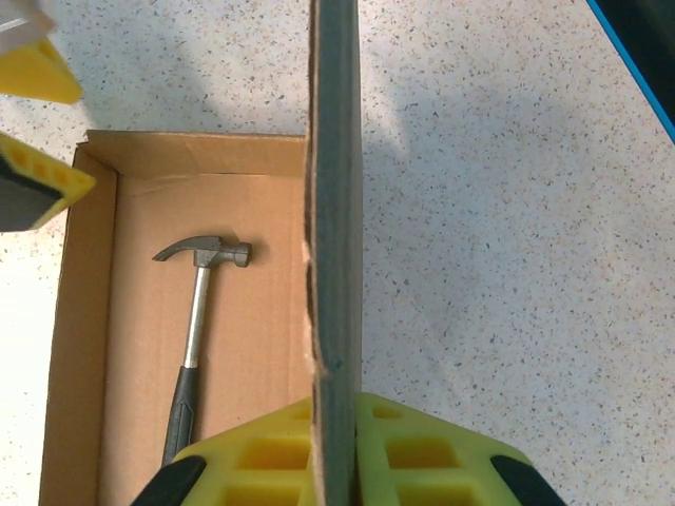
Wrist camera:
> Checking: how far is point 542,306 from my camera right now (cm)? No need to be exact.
Roughly 31 centimeters.
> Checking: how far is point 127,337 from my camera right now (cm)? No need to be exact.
Roughly 29 centimeters.
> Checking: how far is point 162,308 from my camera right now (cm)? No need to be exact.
Roughly 29 centimeters.
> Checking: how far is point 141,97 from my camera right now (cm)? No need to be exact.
Roughly 31 centimeters.
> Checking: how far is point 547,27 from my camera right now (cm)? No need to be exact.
Roughly 34 centimeters.
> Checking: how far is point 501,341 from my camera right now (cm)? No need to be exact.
Roughly 31 centimeters.
